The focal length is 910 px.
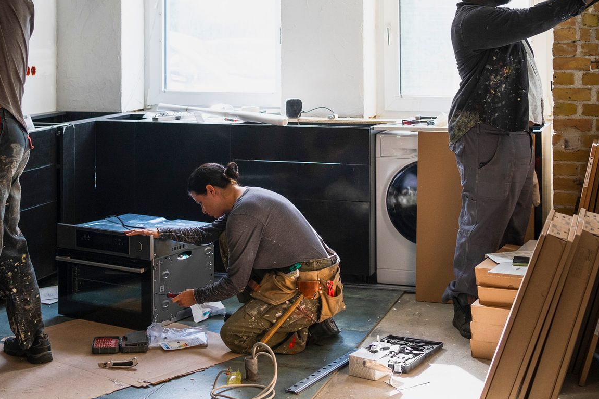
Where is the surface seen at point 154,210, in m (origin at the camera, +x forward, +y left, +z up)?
(5.24, 0.84, -0.06)

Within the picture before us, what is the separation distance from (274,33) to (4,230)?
2.59 m

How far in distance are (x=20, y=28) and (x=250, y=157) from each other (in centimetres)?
194

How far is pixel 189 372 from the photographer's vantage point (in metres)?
3.58

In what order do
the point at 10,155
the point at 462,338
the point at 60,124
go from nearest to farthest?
1. the point at 10,155
2. the point at 462,338
3. the point at 60,124

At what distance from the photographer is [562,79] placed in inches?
151

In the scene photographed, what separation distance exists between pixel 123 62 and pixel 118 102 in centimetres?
25

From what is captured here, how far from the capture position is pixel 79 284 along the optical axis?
13.9 ft

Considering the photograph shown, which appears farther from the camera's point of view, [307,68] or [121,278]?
[307,68]

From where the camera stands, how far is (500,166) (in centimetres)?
401

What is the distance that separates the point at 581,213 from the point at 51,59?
3.55 m

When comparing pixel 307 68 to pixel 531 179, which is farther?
pixel 307 68

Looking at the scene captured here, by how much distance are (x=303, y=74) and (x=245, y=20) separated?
0.63 metres

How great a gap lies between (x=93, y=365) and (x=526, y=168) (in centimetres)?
203

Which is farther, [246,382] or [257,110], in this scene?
[257,110]

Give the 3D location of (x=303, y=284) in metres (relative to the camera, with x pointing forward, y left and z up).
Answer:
(3.84, -0.01, -0.36)

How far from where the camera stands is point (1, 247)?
11.2 ft

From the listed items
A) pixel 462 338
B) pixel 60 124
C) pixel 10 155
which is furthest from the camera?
pixel 60 124

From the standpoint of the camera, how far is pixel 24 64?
3.38 metres

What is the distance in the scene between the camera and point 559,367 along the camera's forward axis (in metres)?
2.95

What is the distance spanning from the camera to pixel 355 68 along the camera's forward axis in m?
5.21

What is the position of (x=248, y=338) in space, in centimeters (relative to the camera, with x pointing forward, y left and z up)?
(379, 21, -57)

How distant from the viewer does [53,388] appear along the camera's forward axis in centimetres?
340
